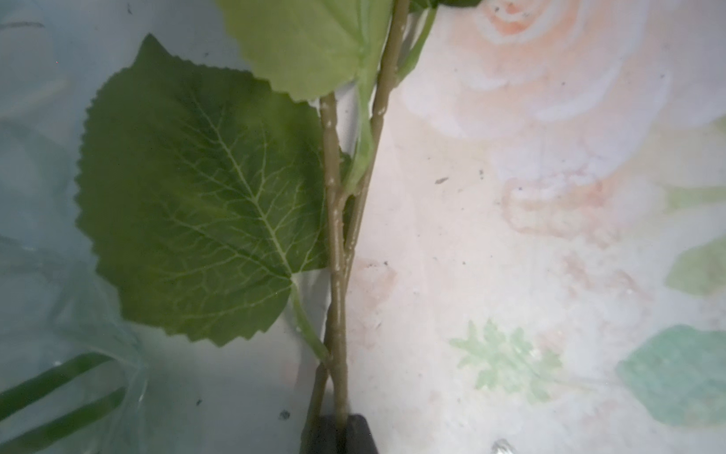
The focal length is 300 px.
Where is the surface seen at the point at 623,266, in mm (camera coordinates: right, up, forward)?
(82, -12, 100)

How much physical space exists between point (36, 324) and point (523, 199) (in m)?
0.163

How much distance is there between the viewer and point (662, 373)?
0.100 m

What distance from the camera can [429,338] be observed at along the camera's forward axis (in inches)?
3.78

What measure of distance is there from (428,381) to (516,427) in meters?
0.032

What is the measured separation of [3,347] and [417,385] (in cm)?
13.8

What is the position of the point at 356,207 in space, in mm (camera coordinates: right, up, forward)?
(-3, 5, 93)

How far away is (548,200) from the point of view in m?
0.099

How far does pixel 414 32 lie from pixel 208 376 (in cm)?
12.2

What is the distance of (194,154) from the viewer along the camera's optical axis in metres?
0.083

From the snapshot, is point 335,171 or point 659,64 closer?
point 335,171

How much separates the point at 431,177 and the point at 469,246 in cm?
2.4

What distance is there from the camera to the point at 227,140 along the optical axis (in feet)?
0.277

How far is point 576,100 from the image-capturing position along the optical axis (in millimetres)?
101

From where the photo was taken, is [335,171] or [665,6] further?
[665,6]

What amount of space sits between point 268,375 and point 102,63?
0.356ft

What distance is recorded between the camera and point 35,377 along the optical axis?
0.277 feet

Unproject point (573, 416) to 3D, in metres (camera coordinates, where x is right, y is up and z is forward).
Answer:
(0.068, -0.058, 0.098)

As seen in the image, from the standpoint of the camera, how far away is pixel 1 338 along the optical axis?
3.40 inches

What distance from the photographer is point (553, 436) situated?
0.098m
